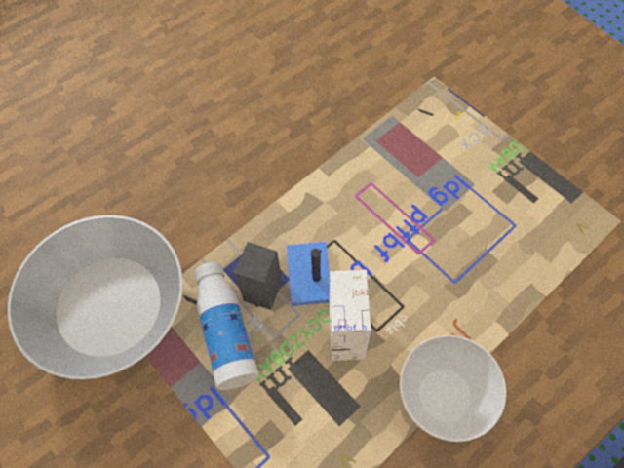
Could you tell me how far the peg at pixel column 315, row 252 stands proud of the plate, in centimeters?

6.7

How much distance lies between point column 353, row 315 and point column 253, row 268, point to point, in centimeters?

11.3

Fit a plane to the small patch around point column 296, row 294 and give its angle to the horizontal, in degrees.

0

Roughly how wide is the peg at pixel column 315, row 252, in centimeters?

1.0

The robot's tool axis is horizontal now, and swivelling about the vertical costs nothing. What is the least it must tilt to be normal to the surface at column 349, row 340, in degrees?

0

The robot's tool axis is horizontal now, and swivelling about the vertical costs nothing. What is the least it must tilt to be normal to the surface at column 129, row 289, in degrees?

90

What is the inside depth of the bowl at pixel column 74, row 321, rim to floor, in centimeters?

4.1

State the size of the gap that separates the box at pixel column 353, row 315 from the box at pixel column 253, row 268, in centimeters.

5.9

